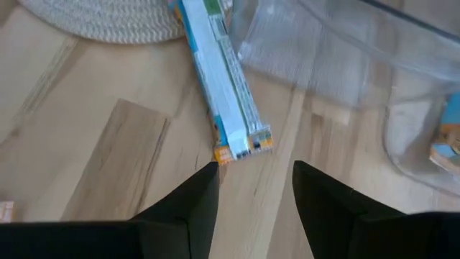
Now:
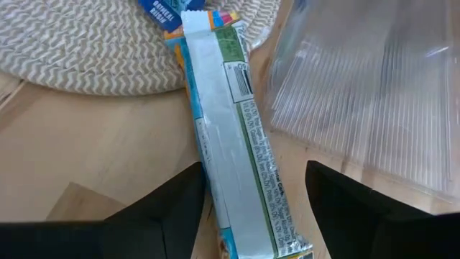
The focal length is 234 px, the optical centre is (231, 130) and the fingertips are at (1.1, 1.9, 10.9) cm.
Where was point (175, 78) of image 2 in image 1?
[176, 29]
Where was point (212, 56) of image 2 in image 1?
[200, 10]
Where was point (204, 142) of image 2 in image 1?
[200, 67]
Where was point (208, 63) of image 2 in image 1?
[198, 16]
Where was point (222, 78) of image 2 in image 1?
[208, 25]
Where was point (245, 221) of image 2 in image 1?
[227, 110]
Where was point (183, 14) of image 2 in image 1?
out of view
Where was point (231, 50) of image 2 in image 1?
[213, 6]
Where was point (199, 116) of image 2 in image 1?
[195, 49]
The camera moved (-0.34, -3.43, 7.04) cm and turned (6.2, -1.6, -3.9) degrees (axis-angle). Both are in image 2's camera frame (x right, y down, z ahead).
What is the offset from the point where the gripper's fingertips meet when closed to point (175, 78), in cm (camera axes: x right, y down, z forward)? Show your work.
Match in image 1: (176, 29)
Lens distortion: small
Corrected for the turn = (176, 29) rotated by (-6.2, 1.6, 3.9) degrees = (191, 55)
Parallax in y = 55 - 78 = -23 px
Pixels from centre = 55 - 130 = -75 px
Depth = (focal length · move down - pixels from centre · move ahead) / parallax = (234 · (-3.43) - (-75) · 7.04) / (-23) = (-802.62 - (-528)) / (-23) = -274.62 / (-23) = 11.9 cm
Right of the camera = (x - centre x) · depth / focal length = (175 - 231) · 11.9 / 234 = -2.8 cm
Down from the camera = (y - centre y) · depth / focal length = (78 - 130) · 11.9 / 234 = -2.6 cm
From the fingertips = (right, down, depth) - fingertips = (-2.8, -2.6, 11.9) - (1.1, 1.9, 10.9) = (-3.9, -4.5, 1.0) cm
If I closed now, would that point be between the fingertips? no
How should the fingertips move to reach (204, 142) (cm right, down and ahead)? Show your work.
Match in image 1: (200, 67)
Lens distortion: small
Corrected for the turn = (200, 67) rotated by (-6.2, 1.6, 3.9) degrees = (211, 92)
Parallax in y = 92 - 142 = -50 px
Pixels from centre = 92 - 130 = -38 px
Depth = (focal length · move down - pixels from centre · move ahead) / parallax = (234 · (-3.43) - (-38) · 7.04) / (-50) = (-802.62 - (-267.52)) / (-50) = -535.1 / (-50) = 10.7 cm
Right of the camera = (x - centre x) · depth / focal length = (204 - 231) · 10.7 / 234 = -1.2 cm
Down from the camera = (y - centre y) · depth / focal length = (142 - 130) · 10.7 / 234 = 0.5 cm
From the fingertips = (right, down, depth) - fingertips = (-1.2, 0.5, 10.7) - (1.1, 1.9, 10.9) = (-2.3, -1.4, -0.2) cm
If I closed now, would that point be between the fingertips? maybe
